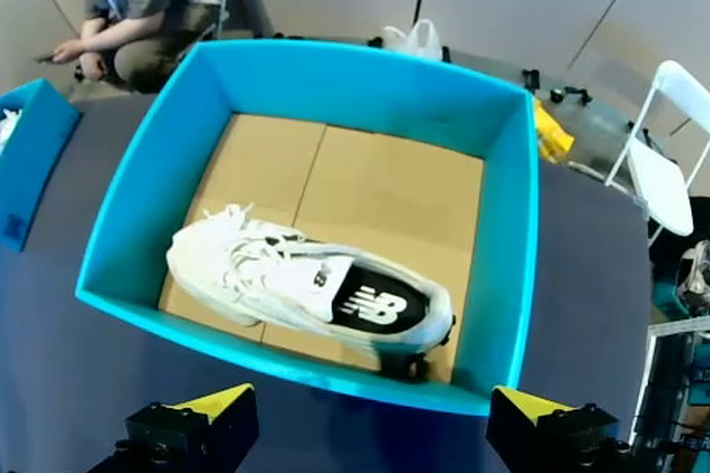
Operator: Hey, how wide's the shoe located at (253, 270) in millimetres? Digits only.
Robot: 69
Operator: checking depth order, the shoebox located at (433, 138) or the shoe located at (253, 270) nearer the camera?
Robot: shoe
